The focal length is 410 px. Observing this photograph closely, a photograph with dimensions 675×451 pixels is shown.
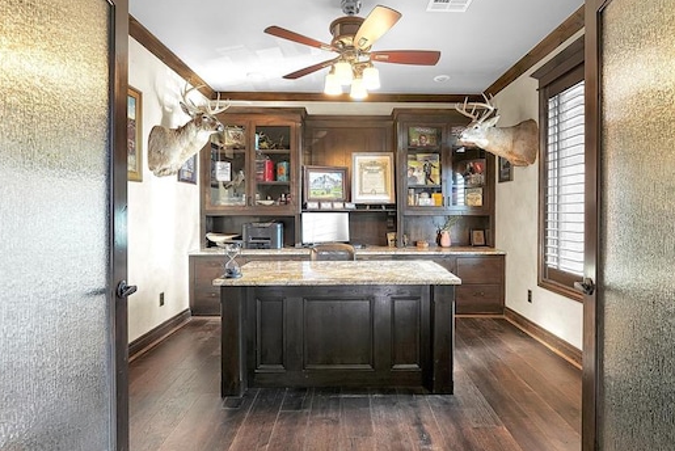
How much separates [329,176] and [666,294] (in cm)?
438

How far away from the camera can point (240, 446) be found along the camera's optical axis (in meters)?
2.21

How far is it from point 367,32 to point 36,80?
6.00 feet

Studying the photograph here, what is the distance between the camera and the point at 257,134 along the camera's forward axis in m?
5.09

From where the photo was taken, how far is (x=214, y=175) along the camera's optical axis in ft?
16.6

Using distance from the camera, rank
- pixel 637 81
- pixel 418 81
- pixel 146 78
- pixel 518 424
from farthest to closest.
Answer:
1. pixel 418 81
2. pixel 146 78
3. pixel 518 424
4. pixel 637 81

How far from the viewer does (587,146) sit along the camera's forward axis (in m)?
1.57

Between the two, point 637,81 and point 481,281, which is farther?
point 481,281

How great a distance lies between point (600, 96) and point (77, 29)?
5.95ft

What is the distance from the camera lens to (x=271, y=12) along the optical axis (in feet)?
10.2

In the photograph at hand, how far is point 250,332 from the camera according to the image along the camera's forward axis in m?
2.87

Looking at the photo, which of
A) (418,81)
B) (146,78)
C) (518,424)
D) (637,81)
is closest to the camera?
(637,81)

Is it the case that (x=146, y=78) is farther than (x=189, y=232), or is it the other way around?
(x=189, y=232)

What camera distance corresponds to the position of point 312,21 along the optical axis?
320cm

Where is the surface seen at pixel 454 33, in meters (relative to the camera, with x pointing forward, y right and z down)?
(3.40, 1.00, -1.64)

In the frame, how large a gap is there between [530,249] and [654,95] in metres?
3.28

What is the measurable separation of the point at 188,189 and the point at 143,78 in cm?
139

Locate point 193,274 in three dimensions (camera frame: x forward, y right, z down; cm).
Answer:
(483, -166, 57)

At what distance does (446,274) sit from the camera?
2.80m

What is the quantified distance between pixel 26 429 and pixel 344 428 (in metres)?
1.66

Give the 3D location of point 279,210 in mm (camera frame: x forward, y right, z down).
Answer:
(5068, -703, -187)

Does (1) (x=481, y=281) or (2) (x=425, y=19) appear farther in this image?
(1) (x=481, y=281)

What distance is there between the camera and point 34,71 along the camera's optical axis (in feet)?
3.60
